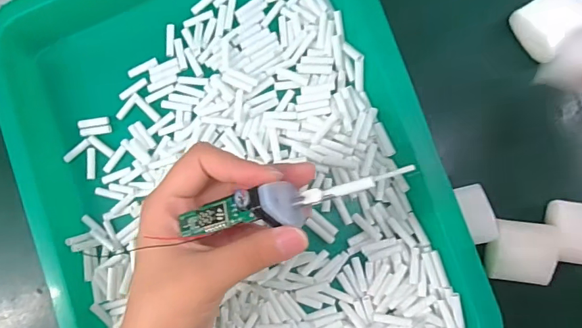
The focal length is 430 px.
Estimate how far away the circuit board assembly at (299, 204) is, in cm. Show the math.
Endpoints: (180, 232), (415, 167)
True span ≈ 10.8 cm
Span in the image = √((415 - 180)² + (232 - 167)²) = 244 px
Depth = focal length × true span / span in the image = 430 × 10.8 / 244 = 19.0 cm
